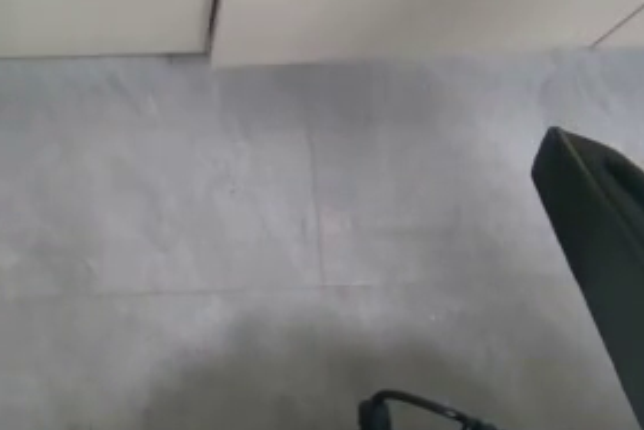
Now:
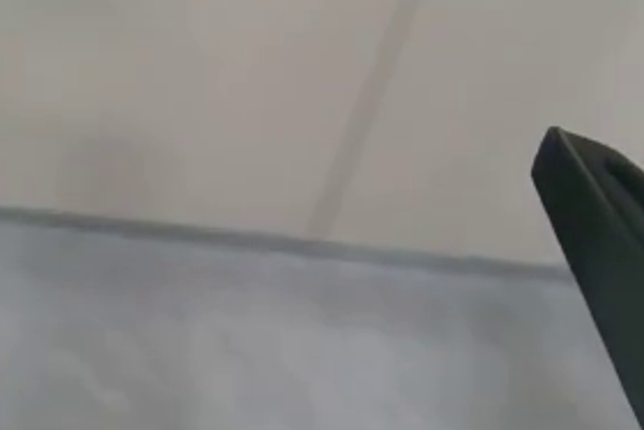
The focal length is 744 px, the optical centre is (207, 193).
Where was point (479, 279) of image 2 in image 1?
[411, 57]
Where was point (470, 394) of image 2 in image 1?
[396, 194]
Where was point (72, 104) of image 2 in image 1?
out of view
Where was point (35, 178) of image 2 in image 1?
out of view
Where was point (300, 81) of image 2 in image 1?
out of view
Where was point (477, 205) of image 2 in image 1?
out of view
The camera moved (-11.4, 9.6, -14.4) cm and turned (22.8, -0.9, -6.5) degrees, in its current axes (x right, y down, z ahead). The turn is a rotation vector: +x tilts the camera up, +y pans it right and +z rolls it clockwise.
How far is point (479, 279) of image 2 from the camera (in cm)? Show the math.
Match in image 1: (411, 57)
Lens distortion: small
Without the rotation = (411, 57) rotated by (-22.8, 0.9, 6.5) degrees = (424, 382)
Parallax in y = 382 − 279 = 103 px
Pixels from centre = 382 − 193 = 189 px
Depth = (focal length × move down − pixels from centre × move ahead) ÷ parallax = (744 × 9.6 − 189 × (-14.4)) ÷ 103 = (7142.4 − (-2721.6)) ÷ 103 = 9864 ÷ 103 = 95.8 cm
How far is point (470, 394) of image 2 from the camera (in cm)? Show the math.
Match in image 1: (396, 194)
Lens distortion: small
Without the rotation = (396, 194) rotated by (-22.8, 0.9, 6.5) degrees = (407, 532)
Parallax in y = 532 − 394 = 138 px
Pixels from centre = 532 − 193 = 339 px
Depth = (focal length × move down − pixels from centre × move ahead) ÷ parallax = (744 × 9.6 − 339 × (-14.4)) ÷ 138 = (7142.4 − (-4881.6)) ÷ 138 = 12024 ÷ 138 = 87.1 cm
